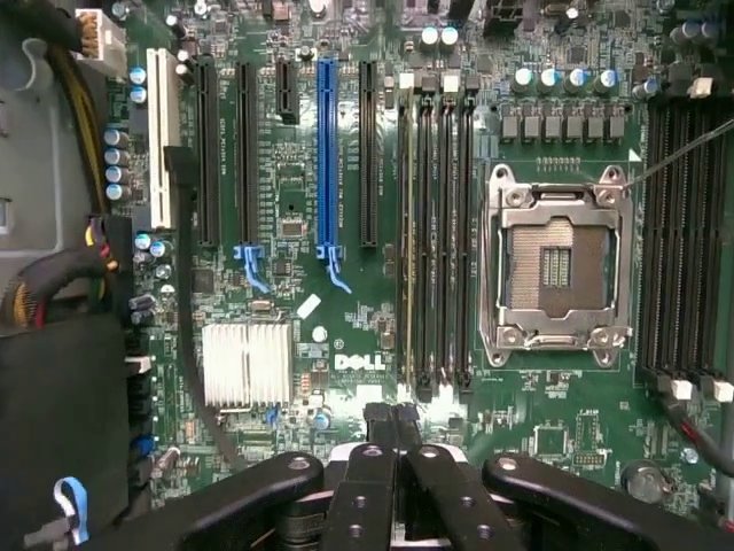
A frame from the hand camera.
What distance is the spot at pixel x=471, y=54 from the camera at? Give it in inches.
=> 8.9
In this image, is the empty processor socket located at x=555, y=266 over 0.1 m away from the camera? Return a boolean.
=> true
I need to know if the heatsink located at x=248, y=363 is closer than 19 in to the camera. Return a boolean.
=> true
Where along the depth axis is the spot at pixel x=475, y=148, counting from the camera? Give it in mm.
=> 229
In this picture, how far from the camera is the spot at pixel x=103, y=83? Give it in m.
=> 0.230
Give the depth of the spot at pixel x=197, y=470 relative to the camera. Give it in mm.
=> 246
